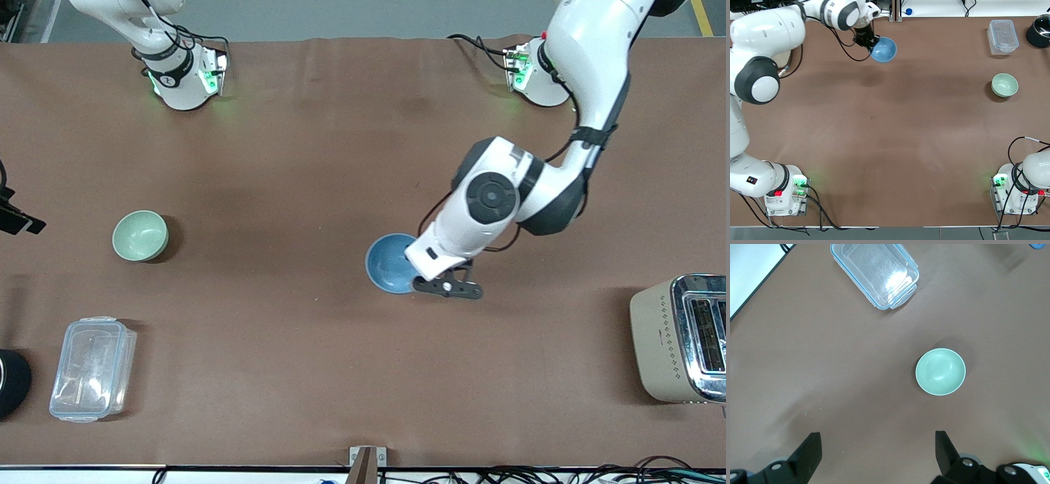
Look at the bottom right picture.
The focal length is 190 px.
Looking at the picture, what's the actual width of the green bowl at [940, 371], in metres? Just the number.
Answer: 0.137
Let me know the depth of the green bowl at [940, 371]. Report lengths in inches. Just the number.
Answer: 22.0
